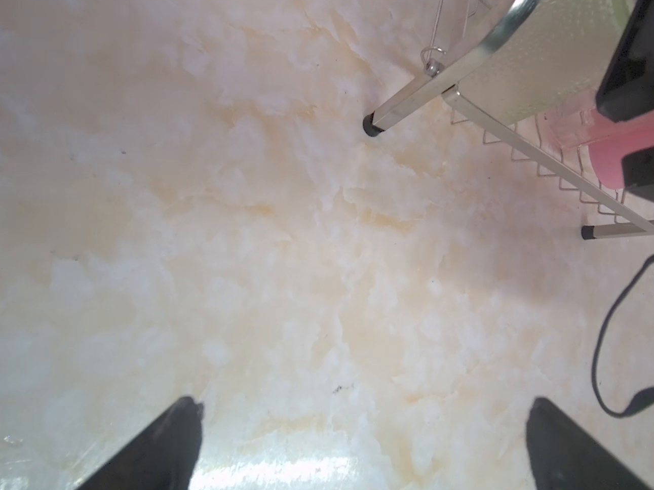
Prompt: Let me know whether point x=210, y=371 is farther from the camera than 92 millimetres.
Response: yes

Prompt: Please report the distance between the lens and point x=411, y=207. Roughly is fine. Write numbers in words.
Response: two hundred seventy-four millimetres

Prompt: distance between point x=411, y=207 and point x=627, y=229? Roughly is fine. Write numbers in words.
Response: two hundred sixty-one millimetres

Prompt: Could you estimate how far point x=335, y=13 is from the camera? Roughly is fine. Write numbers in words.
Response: two hundred forty-seven millimetres

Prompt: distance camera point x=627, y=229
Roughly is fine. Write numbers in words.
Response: three hundred thirty-three millimetres

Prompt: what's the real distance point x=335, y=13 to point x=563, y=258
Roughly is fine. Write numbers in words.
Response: three hundred thirty-five millimetres

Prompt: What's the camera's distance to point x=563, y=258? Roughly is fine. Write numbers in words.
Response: three hundred fifty-nine millimetres

